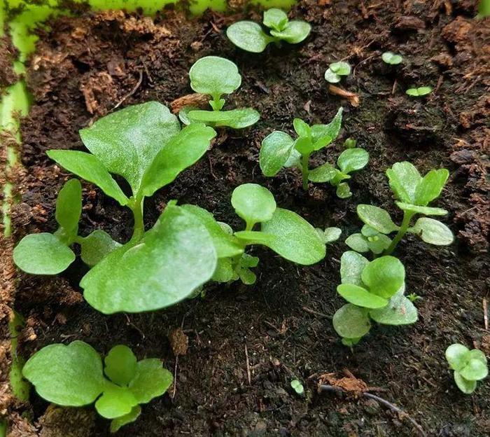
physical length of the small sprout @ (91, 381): 2 centimetres
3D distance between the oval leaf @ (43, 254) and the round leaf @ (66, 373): 2 centimetres
